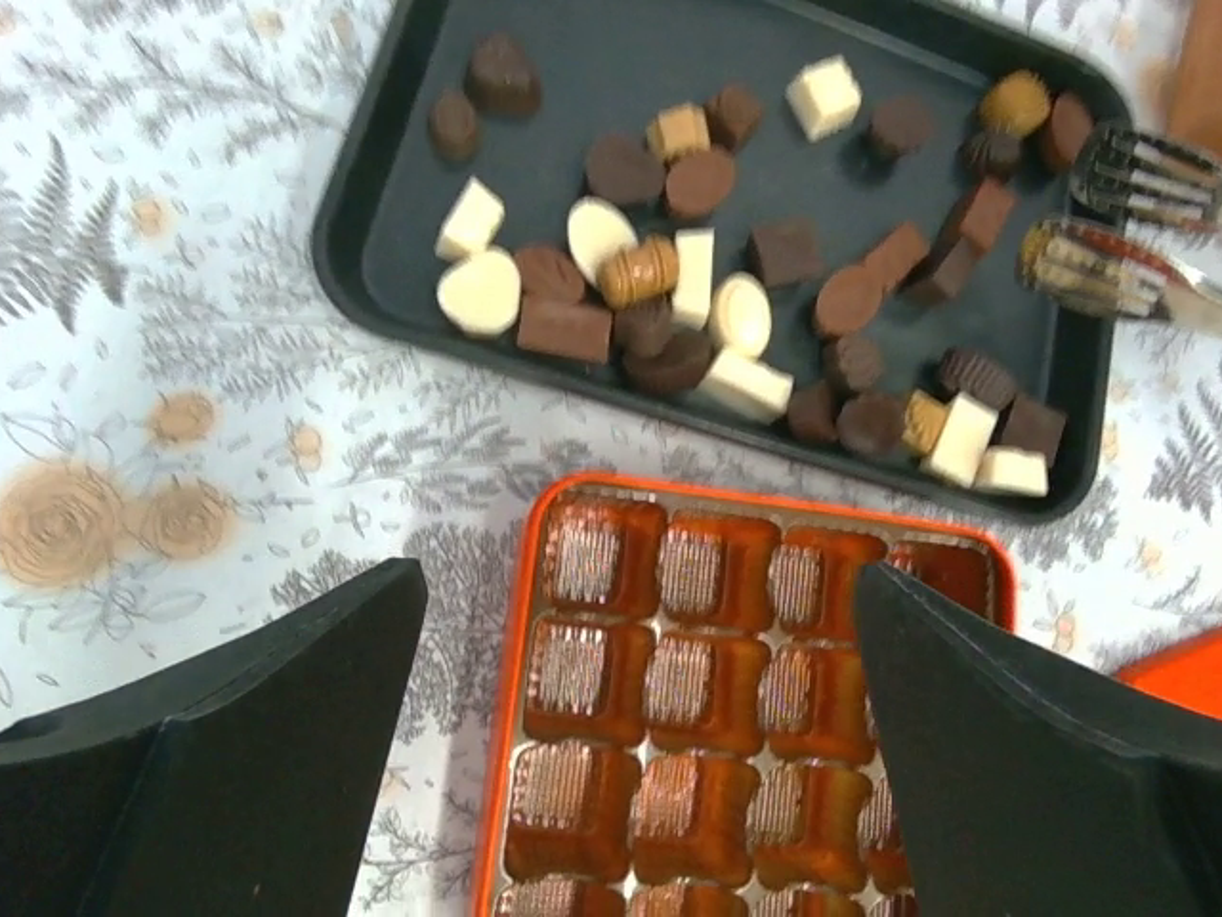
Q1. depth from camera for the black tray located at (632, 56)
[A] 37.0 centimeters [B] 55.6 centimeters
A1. A

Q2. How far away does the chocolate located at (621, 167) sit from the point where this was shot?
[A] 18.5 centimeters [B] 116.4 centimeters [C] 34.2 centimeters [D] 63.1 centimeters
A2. C

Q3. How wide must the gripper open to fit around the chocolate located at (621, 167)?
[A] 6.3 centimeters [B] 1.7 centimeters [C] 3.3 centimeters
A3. C

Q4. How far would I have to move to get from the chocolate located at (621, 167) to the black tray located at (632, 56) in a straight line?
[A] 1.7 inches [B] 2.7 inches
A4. B

